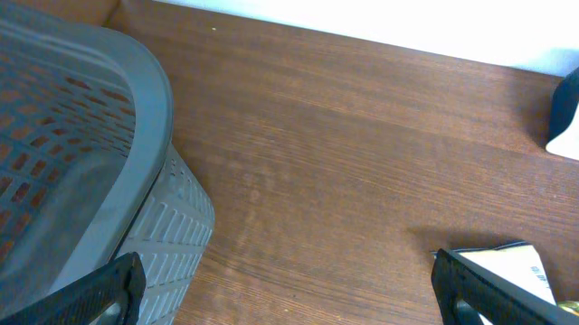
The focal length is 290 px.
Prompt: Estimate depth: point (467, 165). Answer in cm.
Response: 42.7 cm.

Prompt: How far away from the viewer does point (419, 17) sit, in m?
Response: 0.452 m.

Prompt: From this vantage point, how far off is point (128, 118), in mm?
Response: 255 mm.

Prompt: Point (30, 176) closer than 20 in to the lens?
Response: Yes.

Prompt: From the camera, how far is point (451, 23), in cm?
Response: 44.4 cm.

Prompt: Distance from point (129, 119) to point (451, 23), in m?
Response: 0.465 m.

